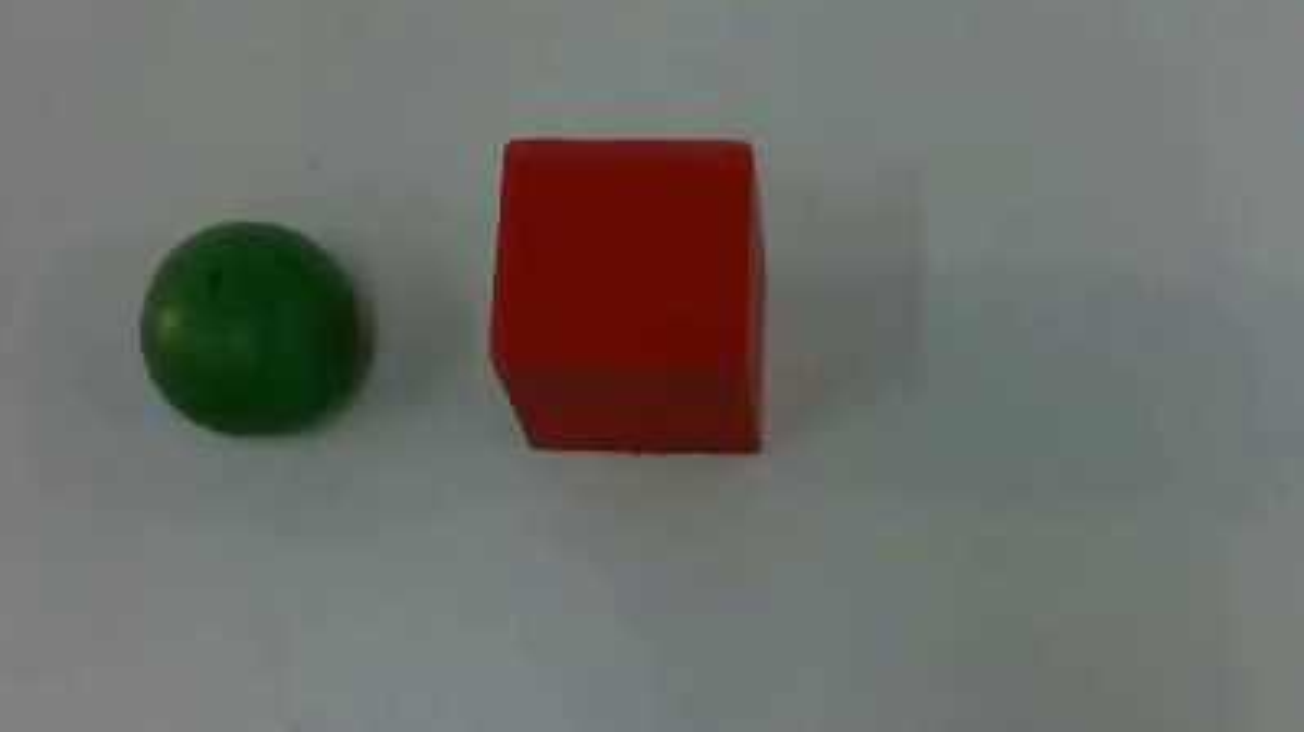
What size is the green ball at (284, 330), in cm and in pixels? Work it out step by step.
Physical span ≈ 4.4 cm
Endpoints: (138, 330), (367, 330)
Span in pixels = 367 - 138 = 229 px
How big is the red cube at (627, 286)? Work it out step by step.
Physical span ≈ 6.5 cm
Endpoints: (627, 138), (627, 452)
Span in pixels = 452 - 138 = 314 px
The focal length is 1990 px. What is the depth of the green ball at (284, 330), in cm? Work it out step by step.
Distance = focal length * physical span / span in pixels = 1990 * 4.4 / 229 = 38.2 cm
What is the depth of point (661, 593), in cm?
40.4
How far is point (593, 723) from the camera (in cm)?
39.5
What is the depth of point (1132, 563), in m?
0.401
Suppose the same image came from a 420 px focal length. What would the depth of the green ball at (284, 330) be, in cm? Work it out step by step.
Distance = focal length * physical span / span in pixels = 420 * 4.4 / 229 = 8.1 cm
